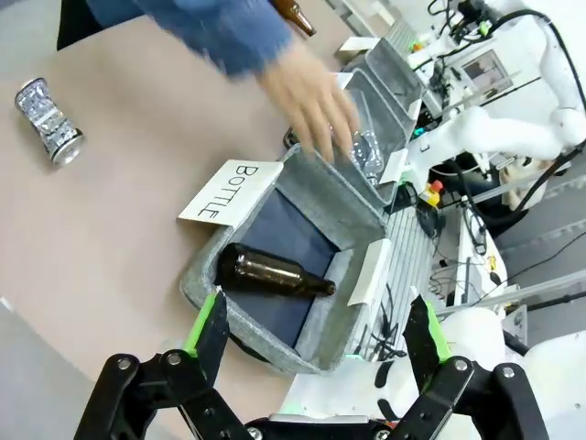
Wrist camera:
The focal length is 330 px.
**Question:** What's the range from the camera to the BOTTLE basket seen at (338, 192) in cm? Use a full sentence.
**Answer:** The BOTTLE basket seen at (338, 192) lies at roughly 54.1 cm from the camera.

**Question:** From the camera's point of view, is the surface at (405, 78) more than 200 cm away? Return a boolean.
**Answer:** false

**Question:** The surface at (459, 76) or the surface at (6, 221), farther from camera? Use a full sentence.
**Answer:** Depth comparison of the surface at (459, 76) and the surface at (6, 221): the farther is the surface at (459, 76).

